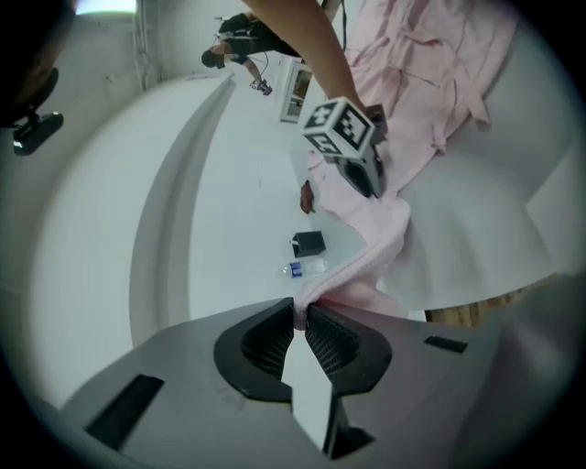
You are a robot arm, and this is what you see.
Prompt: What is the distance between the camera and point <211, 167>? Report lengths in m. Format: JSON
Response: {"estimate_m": 0.676}

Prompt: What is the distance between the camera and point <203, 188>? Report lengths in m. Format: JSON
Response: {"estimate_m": 0.609}

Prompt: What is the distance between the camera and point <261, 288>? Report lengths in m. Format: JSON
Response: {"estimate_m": 0.500}

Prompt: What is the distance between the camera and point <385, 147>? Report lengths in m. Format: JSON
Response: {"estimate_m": 0.251}

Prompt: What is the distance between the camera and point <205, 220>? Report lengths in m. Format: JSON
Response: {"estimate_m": 0.548}

